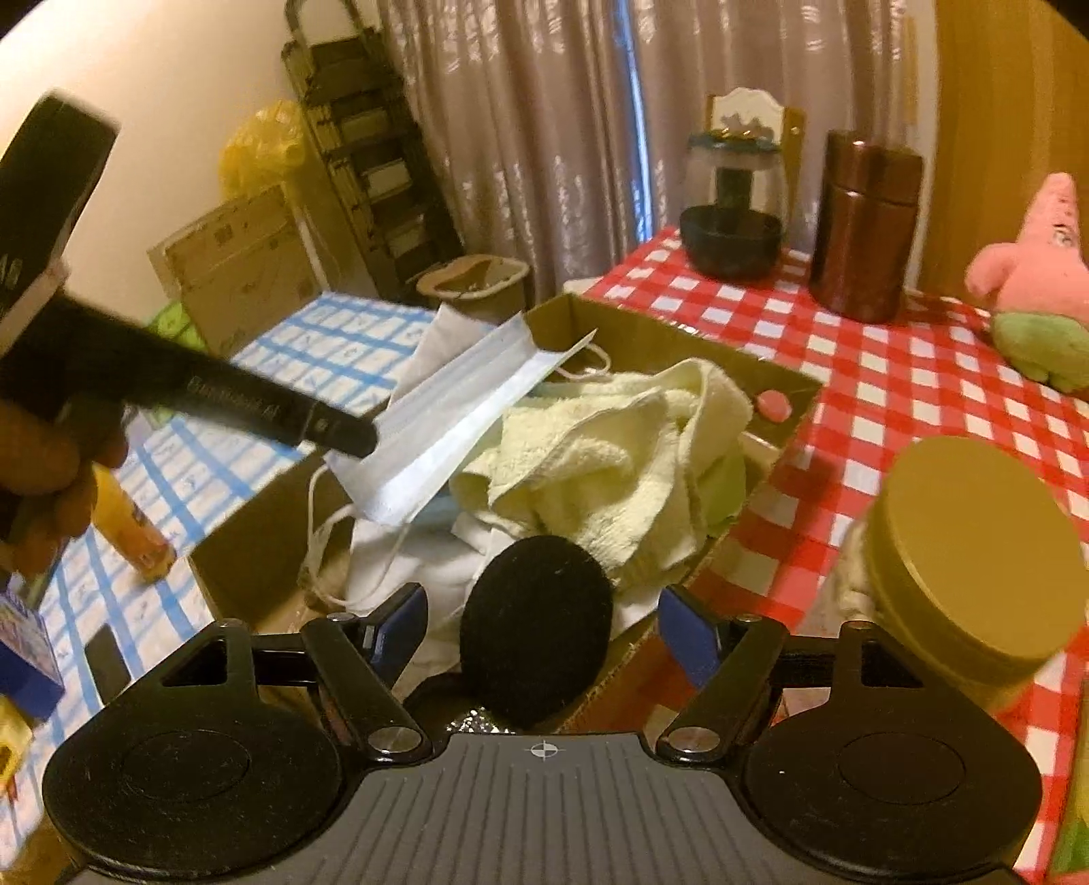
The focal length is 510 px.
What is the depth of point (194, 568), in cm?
22.8
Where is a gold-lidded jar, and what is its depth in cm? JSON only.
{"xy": [977, 521], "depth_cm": 11.4}
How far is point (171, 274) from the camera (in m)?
1.01
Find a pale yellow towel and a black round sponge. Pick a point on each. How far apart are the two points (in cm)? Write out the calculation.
Pale yellow towel: pixel (625, 465), depth ~ 22.9 cm
Black round sponge: pixel (538, 610), depth ~ 21.3 cm
Offset across the image ~ 7.4 cm
Depth offset = 22.9 - 21.3 = 1.6 cm
Total distance = sqrt(offset across the image**2 + depth offset**2) = sqrt(7.4**2 + 1.6**2) = 7.6 cm
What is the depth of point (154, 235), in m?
1.18
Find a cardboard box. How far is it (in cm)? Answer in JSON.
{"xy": [247, 564], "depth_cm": 26.1}
